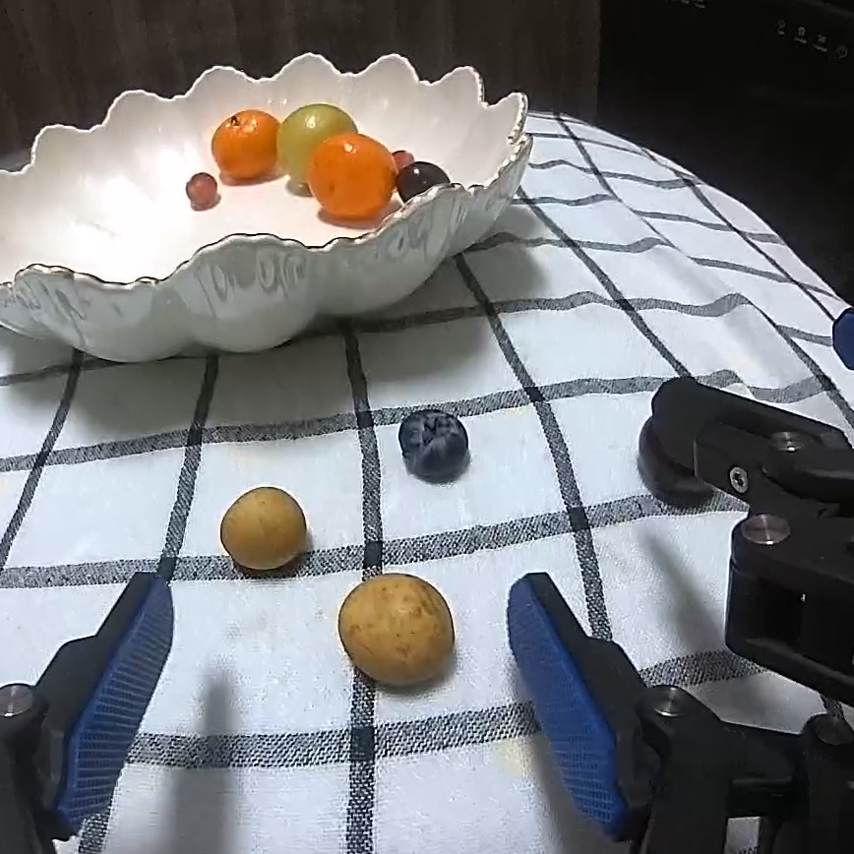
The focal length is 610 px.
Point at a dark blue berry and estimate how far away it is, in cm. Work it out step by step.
Location: (433, 448)
Opposite edges: (431, 411), (436, 483)
Span in the image = sqrt((436 - 431)**2 + (483 - 411)**2) = 72 px
Actual span ~ 2.2 cm
Distance from the camera = focal length * actual span / span in the image = 610 * 2.2 / 72 = 18.6 cm
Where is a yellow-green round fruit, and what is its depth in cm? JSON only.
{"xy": [313, 136], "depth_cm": 30.0}
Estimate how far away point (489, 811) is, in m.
0.11
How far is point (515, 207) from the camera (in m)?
0.30
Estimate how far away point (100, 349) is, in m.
0.20
